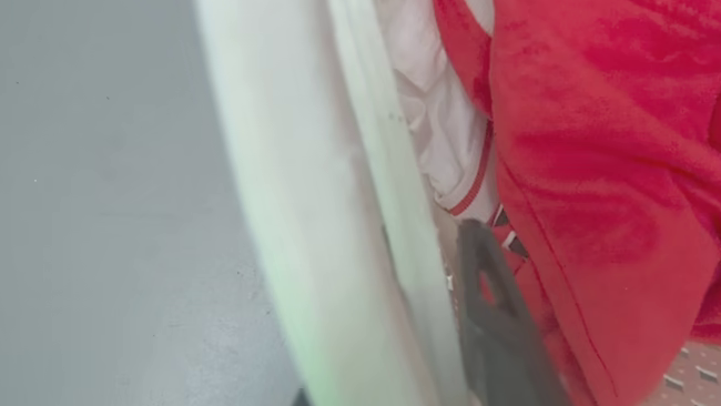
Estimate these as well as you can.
distance from camera to the spot at (163,32): 40.8 centimeters
the spot at (186,305) depth value: 40.9 centimeters
the spot at (39,121) z distance from camera: 41.6 centimeters
the spot at (63,323) depth from viewpoint: 42.0 centimeters
